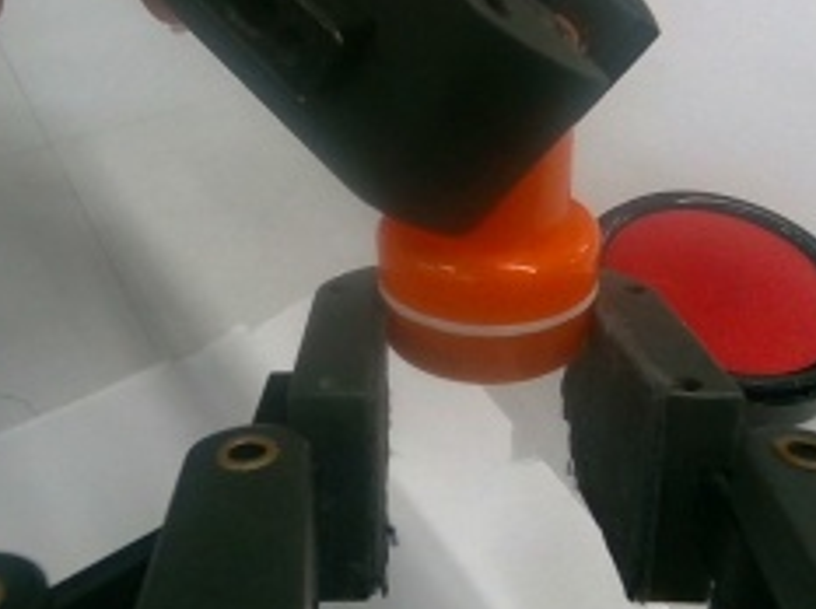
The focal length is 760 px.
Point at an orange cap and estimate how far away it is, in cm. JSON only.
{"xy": [488, 288], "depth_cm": 7.9}
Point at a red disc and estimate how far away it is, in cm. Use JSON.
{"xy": [730, 271], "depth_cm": 18.4}
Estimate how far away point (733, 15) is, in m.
0.306
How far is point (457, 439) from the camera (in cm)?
15.8
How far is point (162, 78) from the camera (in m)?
0.254
